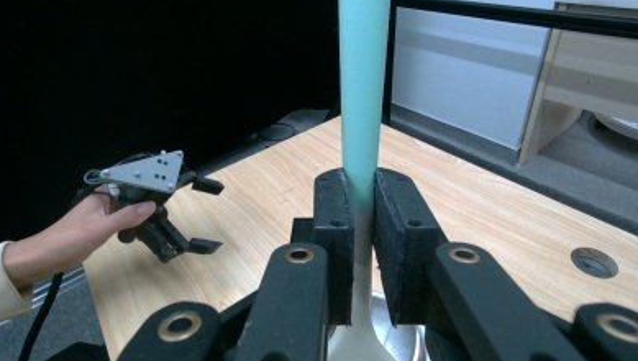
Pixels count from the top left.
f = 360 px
### Would the point at [33, 192] be more than 700 millimeters from the camera in this shot? Reply YES or NO.
YES

### Distance from camera to the point at [91, 59] minus distance to the point at [366, 219]: what is it?
approx. 919 millimeters

### Tell me the distance from the camera to the point at [45, 261].
approx. 392 millimeters

### Guess how far the point at [240, 286] is from the lens.
approx. 464 millimeters

### What depth would a depth sensor at the camera report for the point at [474, 271]?
approx. 63 millimeters

### How far from the camera would you say the point at [268, 117] is?
approx. 1550 millimeters

